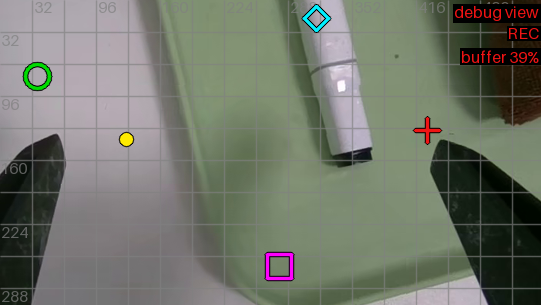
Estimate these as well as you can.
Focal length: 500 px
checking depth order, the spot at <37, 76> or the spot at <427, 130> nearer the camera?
the spot at <37, 76>
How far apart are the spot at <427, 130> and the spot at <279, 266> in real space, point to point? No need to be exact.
8 cm
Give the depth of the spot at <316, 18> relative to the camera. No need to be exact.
18 cm
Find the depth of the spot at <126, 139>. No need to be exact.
18 cm
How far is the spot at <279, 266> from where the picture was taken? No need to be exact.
19 cm
